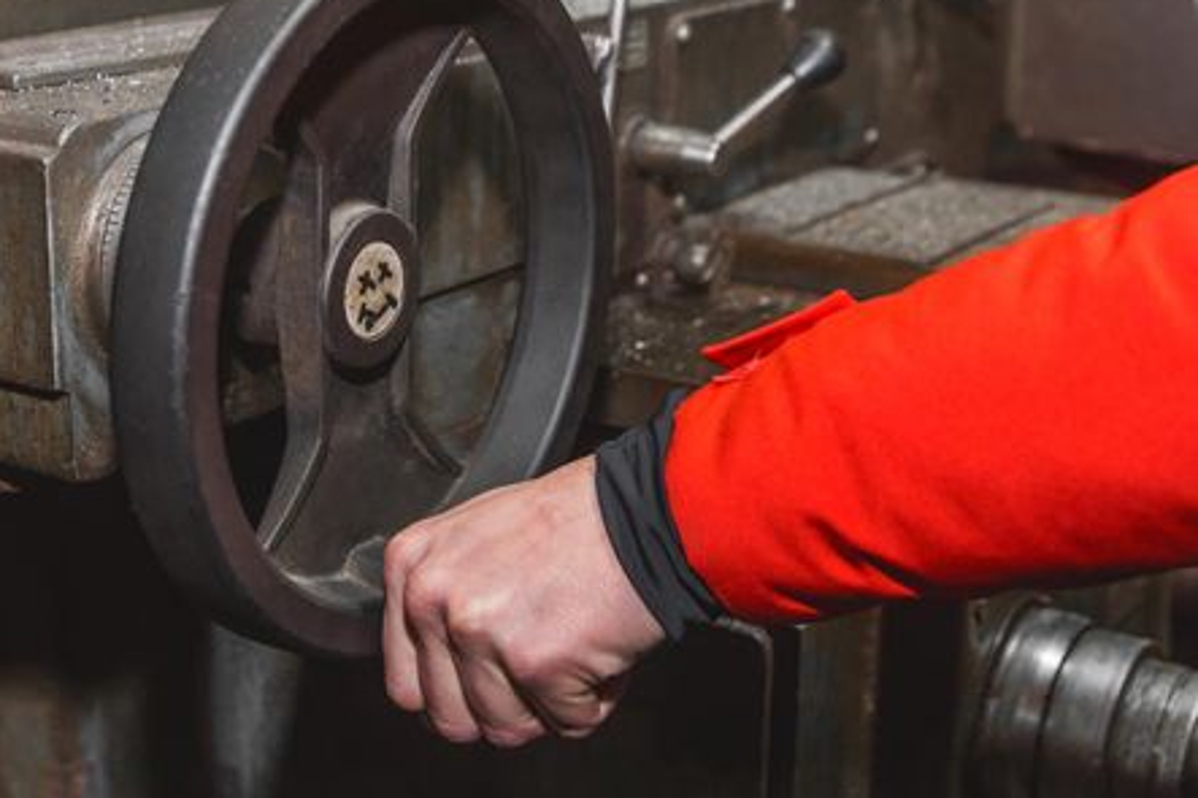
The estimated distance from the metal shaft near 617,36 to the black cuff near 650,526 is 0.3 meters.
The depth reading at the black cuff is 1.1 meters.
